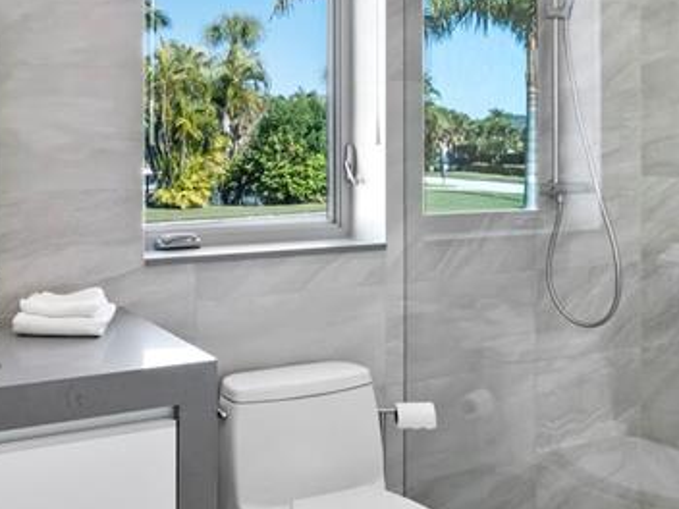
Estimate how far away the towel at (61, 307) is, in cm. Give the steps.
Edges: (19, 305), (114, 306)
True size ≈ 21.6 cm
Apparent size = √((114 - 19)² + (306 - 305)²) = 95 px
Focal length ≈ 800 px
Distance = focal length · true size / apparent size = 800 · 21.6 / 95 = 181.9 cm
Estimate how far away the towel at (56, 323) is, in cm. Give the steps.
Edges: (11, 327), (112, 320)
True size ≈ 23.0 cm
Apparent size = √((112 - 11)² + (327 - 320)²) = 101 px
Distance = focal length · true size / apparent size = 800 · 23.0 / 101 = 182.2 cm
